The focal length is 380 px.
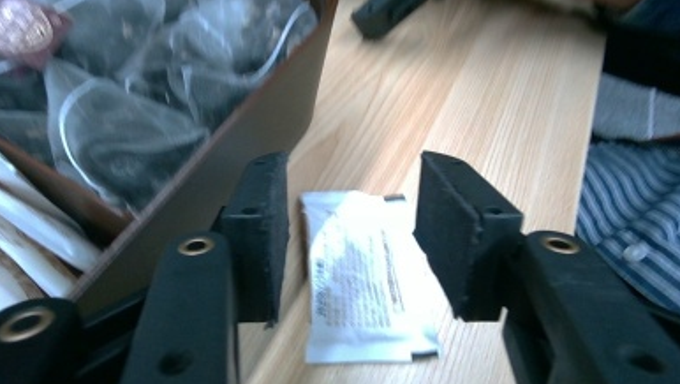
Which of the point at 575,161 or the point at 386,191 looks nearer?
the point at 386,191

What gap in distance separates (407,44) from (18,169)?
203 millimetres

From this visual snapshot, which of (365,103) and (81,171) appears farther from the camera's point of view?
(365,103)

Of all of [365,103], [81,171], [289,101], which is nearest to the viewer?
[81,171]

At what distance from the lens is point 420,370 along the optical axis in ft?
0.455

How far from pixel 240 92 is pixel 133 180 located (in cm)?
4.1

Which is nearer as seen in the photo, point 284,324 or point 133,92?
point 133,92

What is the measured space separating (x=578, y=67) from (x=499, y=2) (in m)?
0.073

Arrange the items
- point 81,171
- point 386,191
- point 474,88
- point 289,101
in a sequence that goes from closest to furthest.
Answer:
point 81,171 < point 289,101 < point 386,191 < point 474,88

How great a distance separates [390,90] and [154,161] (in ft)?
0.465

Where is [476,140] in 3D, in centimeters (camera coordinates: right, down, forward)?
(7.2, -2.7, 20.4)

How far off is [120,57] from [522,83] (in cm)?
21.6

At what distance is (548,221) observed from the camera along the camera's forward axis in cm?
18.6

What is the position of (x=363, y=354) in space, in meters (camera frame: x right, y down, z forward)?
(0.008, 0.058, 0.137)

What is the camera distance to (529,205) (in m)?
0.189

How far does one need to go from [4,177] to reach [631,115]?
135.8 centimetres

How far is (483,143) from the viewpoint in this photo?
0.667 feet

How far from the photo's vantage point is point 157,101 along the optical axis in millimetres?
109

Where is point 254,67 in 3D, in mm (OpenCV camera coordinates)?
(-29, -42, 129)

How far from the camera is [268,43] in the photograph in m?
0.134

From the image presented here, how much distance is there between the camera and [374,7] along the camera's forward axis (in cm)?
20.5

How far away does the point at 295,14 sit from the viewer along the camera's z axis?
14.0 cm

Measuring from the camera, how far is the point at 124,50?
0.384 ft
